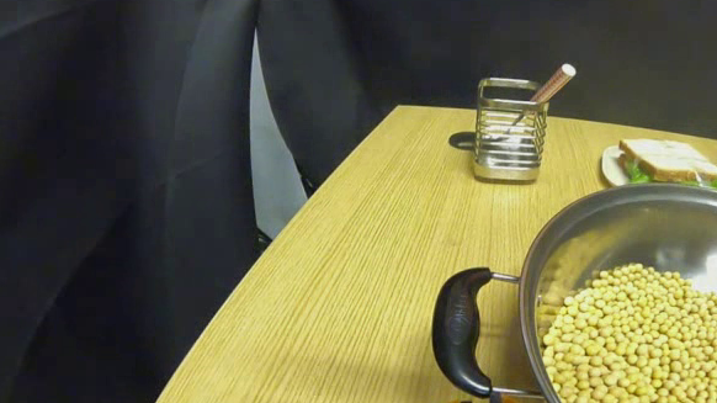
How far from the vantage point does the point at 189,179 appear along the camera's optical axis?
67.3 cm

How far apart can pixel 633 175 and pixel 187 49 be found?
694mm

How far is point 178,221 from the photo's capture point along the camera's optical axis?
2.210 feet

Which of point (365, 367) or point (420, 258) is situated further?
point (420, 258)

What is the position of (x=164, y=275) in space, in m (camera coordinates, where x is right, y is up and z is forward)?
(-0.377, -0.146, 0.669)

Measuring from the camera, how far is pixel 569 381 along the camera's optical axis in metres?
0.154

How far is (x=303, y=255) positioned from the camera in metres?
0.286

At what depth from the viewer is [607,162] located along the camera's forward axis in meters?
0.370

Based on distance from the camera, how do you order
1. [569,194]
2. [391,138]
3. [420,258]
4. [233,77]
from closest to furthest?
[420,258] < [569,194] < [391,138] < [233,77]

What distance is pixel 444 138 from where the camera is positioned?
46.4cm

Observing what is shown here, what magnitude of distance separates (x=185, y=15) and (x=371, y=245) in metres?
0.580

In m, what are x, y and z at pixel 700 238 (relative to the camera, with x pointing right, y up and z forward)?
(0.239, -0.029, 0.200)

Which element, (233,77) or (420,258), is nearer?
(420,258)

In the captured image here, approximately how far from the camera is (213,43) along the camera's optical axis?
621 mm

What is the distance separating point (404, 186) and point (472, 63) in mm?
425

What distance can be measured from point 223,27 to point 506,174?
0.579 meters

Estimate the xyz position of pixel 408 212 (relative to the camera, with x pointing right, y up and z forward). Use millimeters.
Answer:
(41, -10, 325)

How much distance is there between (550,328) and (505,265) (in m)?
0.077

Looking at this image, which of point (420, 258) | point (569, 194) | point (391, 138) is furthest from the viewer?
point (391, 138)

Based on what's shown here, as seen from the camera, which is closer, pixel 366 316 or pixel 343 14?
pixel 366 316

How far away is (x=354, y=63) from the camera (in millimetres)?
786

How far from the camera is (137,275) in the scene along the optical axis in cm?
62.3

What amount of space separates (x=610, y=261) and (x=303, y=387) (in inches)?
8.31
